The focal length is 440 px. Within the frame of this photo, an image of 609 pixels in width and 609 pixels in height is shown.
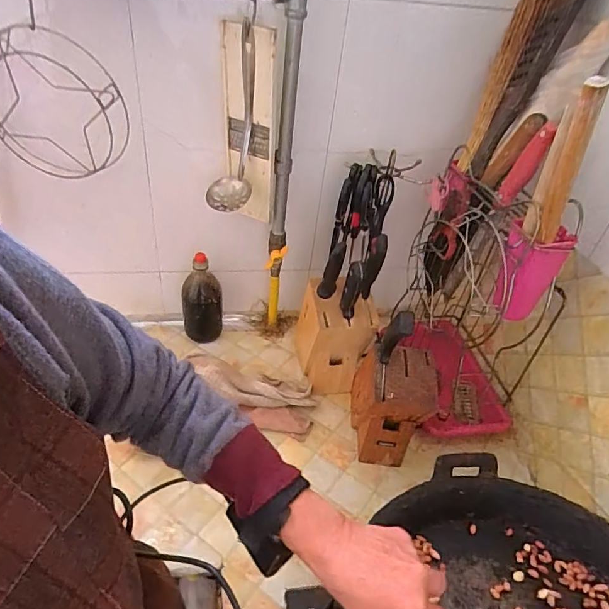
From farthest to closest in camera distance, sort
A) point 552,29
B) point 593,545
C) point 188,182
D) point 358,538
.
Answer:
point 188,182, point 552,29, point 593,545, point 358,538

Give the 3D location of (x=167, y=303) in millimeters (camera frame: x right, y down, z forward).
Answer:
(-282, 0, 891)

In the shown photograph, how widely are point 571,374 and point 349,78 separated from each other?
81.6 centimetres

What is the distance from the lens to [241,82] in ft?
2.125

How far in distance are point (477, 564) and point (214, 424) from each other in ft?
1.267

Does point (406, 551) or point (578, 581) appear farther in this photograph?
point (578, 581)

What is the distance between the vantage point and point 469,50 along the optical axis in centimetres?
83.5

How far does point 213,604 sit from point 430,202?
3.602 ft

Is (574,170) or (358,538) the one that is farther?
(574,170)

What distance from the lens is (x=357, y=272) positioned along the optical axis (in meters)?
0.638

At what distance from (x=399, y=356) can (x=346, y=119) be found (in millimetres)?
855

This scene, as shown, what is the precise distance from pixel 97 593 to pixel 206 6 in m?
0.662

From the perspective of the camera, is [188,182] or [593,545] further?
[188,182]

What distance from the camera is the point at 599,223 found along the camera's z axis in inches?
24.75

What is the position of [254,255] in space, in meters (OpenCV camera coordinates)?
(-0.097, -0.091, 0.841)

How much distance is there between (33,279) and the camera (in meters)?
0.239

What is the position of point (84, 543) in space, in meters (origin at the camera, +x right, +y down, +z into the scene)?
(-0.114, 0.124, 0.215)

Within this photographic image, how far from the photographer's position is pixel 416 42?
0.842 metres

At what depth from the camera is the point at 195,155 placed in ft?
2.410

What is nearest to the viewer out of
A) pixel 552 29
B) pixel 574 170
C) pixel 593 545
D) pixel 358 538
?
pixel 358 538

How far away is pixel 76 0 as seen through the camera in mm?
606

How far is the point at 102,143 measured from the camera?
0.636 m

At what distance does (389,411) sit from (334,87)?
559 millimetres
